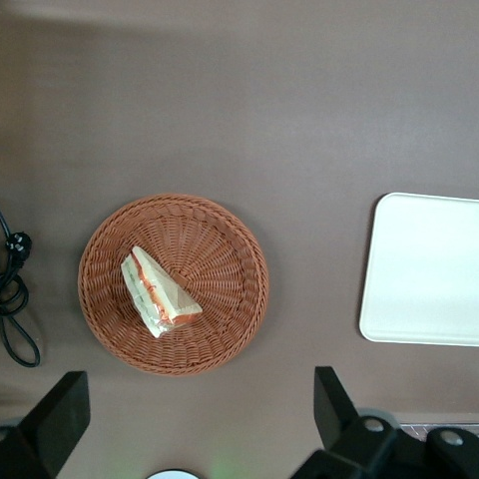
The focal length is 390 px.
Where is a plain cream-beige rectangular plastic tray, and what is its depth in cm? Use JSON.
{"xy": [466, 270], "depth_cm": 68.6}
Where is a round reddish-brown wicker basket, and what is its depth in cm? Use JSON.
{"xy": [221, 235], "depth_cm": 63.2}
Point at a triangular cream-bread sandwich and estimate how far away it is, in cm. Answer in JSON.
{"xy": [158, 293], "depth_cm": 55.4}
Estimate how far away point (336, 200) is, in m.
0.650
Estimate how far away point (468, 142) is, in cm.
64.7
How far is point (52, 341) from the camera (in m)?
0.658
